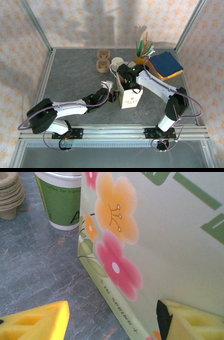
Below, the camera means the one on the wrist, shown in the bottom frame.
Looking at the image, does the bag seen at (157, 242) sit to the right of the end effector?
yes
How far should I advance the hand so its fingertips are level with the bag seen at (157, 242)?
0.3 in
